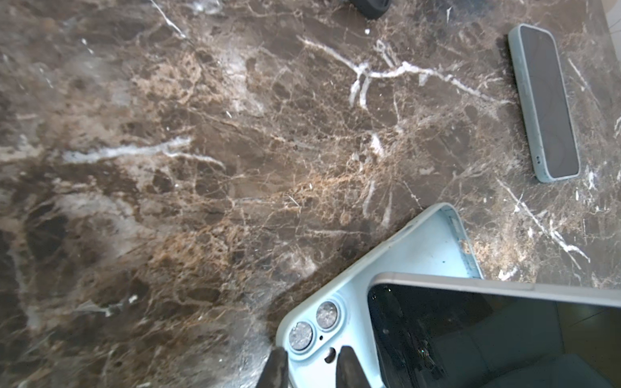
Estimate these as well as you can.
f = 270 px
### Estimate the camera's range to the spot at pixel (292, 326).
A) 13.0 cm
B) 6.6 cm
A)

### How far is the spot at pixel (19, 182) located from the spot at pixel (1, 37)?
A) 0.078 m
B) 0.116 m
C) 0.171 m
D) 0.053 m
D)

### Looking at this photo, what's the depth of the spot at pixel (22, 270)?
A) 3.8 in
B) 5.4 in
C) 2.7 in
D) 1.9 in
A)

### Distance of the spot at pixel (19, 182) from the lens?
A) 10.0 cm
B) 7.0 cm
A)

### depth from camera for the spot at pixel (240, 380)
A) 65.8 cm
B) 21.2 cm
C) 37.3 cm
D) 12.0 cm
D)

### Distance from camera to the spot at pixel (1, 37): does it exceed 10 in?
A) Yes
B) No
B)

